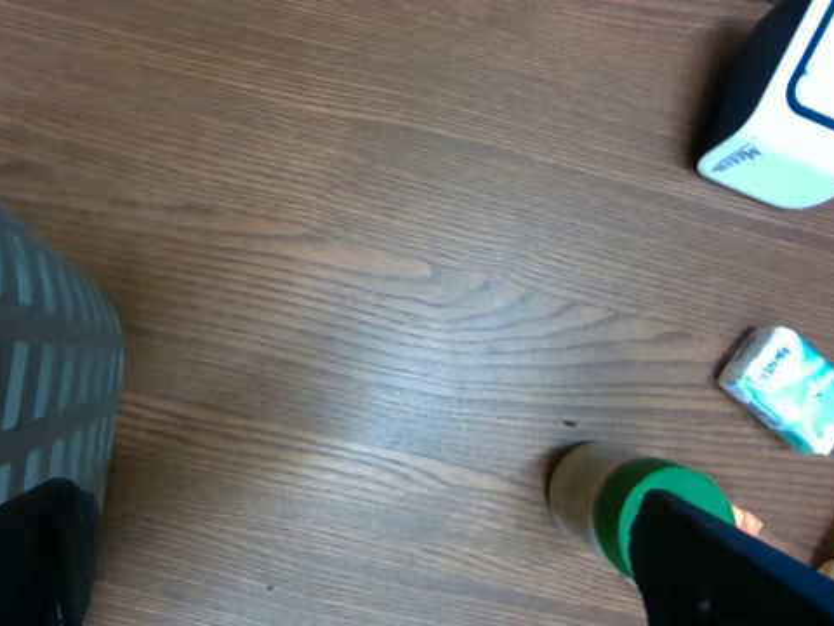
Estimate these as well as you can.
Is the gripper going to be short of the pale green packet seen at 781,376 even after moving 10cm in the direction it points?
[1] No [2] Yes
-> [2]
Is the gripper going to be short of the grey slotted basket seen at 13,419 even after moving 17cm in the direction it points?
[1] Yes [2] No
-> [2]
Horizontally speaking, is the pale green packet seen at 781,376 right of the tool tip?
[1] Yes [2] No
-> [1]
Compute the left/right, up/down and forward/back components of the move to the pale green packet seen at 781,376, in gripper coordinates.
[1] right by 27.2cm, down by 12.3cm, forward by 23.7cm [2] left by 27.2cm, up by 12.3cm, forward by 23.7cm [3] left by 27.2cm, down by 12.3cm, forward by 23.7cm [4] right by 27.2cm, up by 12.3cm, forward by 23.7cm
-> [1]
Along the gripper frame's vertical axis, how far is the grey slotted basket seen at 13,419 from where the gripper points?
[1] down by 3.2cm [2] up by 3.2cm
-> [1]
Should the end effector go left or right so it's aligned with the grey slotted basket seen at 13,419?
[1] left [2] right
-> [1]
